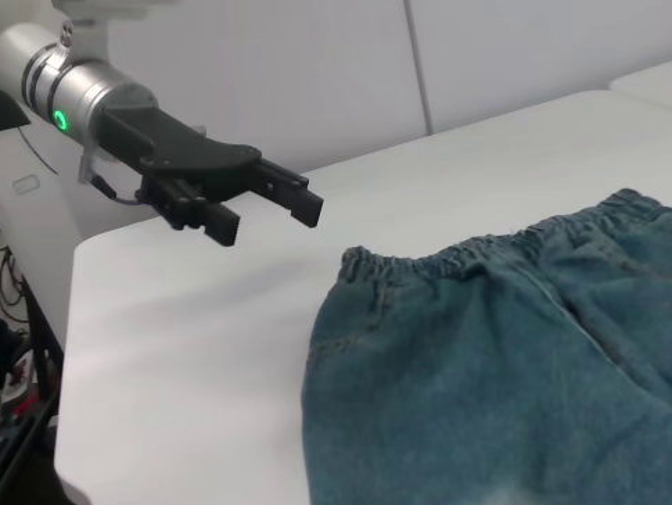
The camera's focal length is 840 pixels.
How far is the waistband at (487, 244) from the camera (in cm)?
55.7
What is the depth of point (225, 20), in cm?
80.5
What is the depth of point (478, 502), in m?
0.391
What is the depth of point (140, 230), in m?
0.828
